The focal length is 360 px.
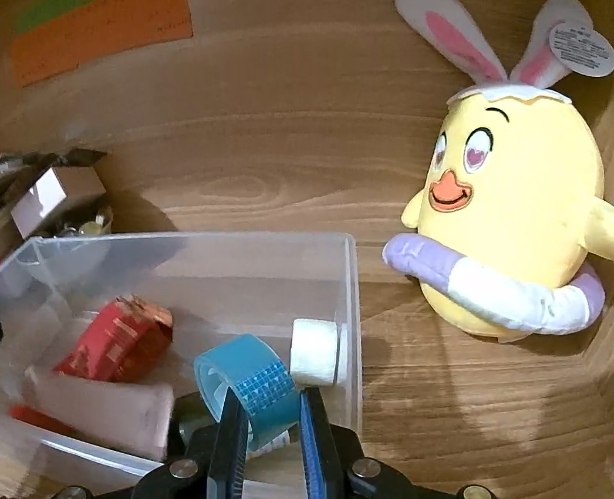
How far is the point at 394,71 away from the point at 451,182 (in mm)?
126

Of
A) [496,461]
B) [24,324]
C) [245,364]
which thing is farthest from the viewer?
[24,324]

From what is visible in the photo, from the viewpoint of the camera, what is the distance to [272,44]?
27.1cm

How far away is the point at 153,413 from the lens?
0.146 m

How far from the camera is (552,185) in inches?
6.57

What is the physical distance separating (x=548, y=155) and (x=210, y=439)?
0.212 m

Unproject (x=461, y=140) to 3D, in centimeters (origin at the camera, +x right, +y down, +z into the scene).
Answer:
(9.9, -7.2, 21.0)

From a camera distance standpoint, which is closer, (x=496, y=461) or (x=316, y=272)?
(x=496, y=461)

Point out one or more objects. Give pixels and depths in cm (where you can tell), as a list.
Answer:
- white roll (314, 355): 18.8 cm
- blue tape roll (246, 384): 10.3 cm
- clear plastic bin (352, 285)
- red packet (117, 343): 20.6 cm
- pale flat packet (100, 408): 14.9 cm

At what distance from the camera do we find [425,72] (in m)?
0.275

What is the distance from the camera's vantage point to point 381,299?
0.935ft

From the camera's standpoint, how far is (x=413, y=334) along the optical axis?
0.251 meters

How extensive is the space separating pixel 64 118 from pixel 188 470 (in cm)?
37.0

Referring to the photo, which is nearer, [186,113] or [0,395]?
[0,395]

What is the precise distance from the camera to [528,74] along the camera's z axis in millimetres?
200

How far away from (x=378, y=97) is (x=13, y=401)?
38.2 cm

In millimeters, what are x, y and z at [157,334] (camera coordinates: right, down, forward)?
(-98, 55, 220)

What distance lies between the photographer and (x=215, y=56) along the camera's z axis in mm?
276
